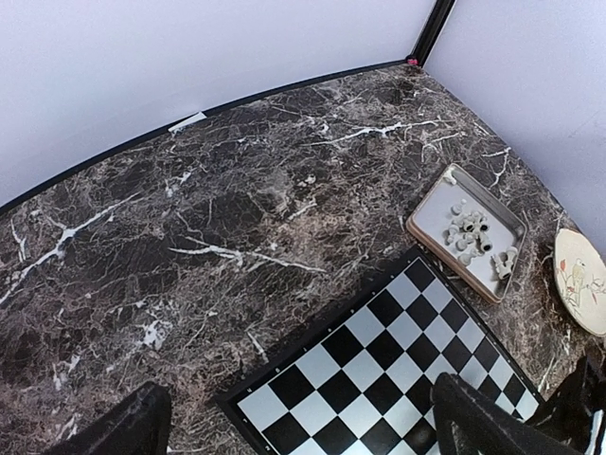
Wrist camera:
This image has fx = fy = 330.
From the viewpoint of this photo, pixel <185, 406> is 26 cm away.
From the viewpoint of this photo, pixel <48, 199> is 33 cm away.
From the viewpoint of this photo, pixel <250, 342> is 30 cm away.
